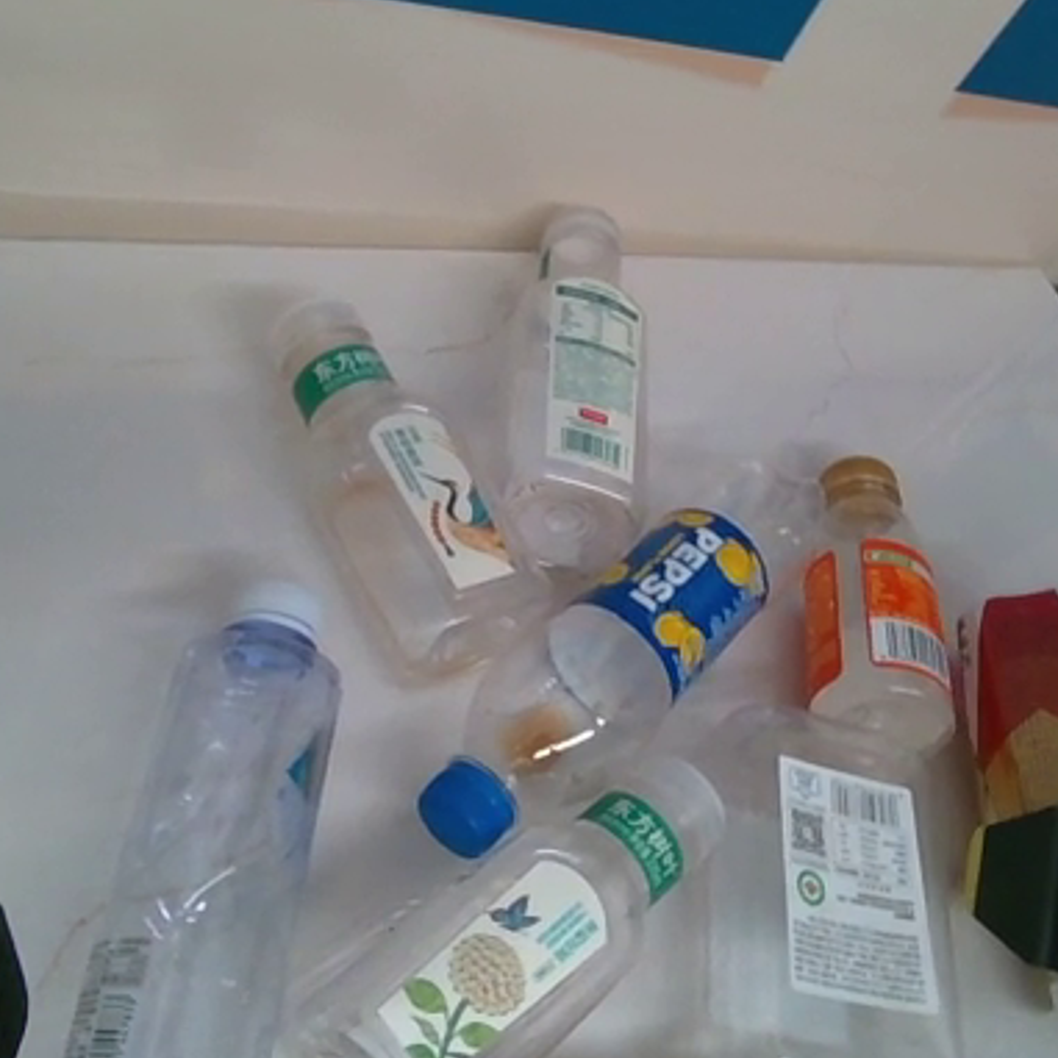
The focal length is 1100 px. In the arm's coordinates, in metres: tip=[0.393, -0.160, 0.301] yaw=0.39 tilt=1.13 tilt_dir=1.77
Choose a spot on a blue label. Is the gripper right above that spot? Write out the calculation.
Blue label: at (690, 584)
Going straight down, the gripper lands: below the picture
Offset right in the picture ≈ 0.142 m
Offset up in the picture ≈ 0.213 m
Picture right, in the arm's axes = (cos(yaw), sin(yaw)) = (cos(0.39), sin(0.39)) = (0.925, 0.380)
Picture up, in the arm's axes = (-sin(yaw), cos(yaw)) = (-0.380, 0.925)
Move = offset right × picture right + offset up × picture up = 0.142 × (0.925, 0.380) + 0.213 × (-0.380, 0.925) = (0.050, 0.251) m
New position = tip + move = (0.393, -0.160) + (0.050, 0.251) = (0.443, 0.091) m
Length of the move = √(0.050² + 0.251²) = 0.256 m
Lined up (within 0.02 m)? 0.256 ≥ 0.02, so no
